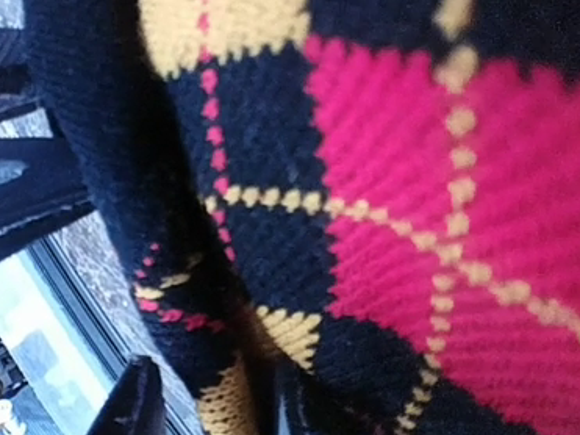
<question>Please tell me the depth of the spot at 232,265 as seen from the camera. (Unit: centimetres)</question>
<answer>Approximately 7.3 centimetres.</answer>
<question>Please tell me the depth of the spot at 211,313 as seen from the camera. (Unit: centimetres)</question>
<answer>Approximately 7.6 centimetres.</answer>
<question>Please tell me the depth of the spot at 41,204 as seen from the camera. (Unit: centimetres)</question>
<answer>Approximately 7.4 centimetres.</answer>
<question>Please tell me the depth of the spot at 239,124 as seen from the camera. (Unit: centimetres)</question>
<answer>Approximately 5.7 centimetres.</answer>
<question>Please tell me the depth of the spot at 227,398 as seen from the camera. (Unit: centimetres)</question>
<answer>Approximately 8.1 centimetres.</answer>
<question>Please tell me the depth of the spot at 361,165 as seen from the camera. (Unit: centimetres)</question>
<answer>Approximately 5.0 centimetres.</answer>
